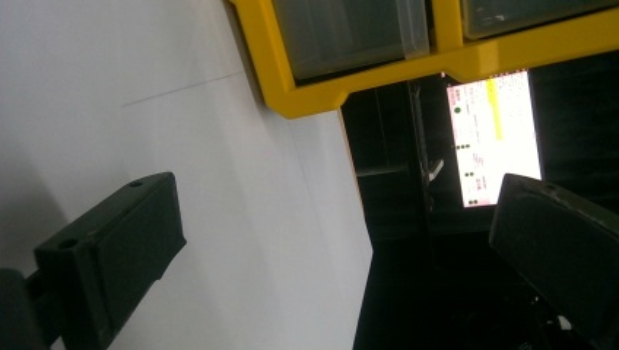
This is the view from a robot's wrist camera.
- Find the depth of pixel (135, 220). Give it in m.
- It's 0.067 m away.
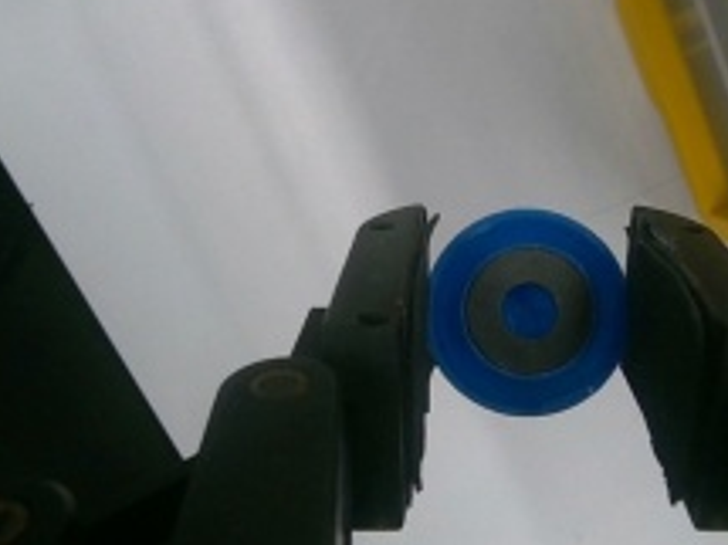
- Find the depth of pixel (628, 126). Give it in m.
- It's 0.363 m away.
